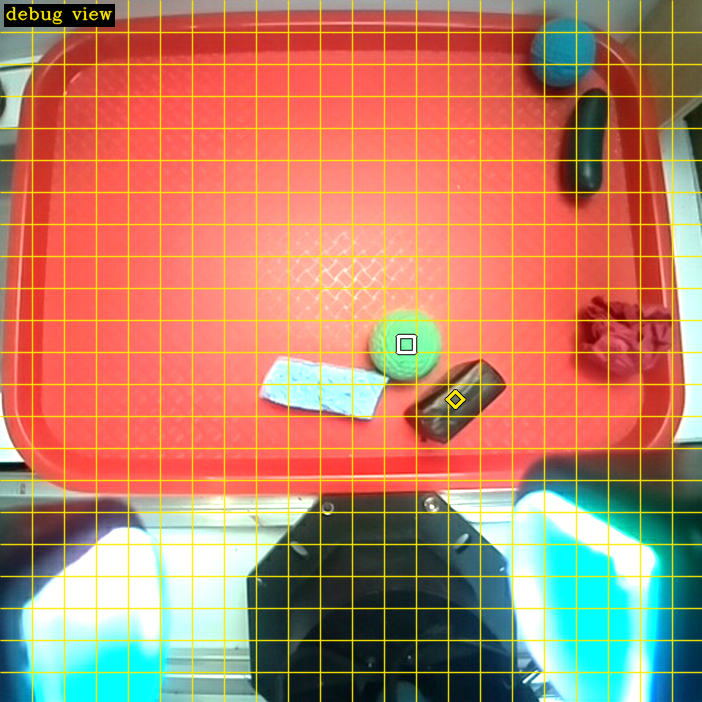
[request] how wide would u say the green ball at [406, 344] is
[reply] 0.041 meters
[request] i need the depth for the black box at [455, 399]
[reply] 0.248 meters
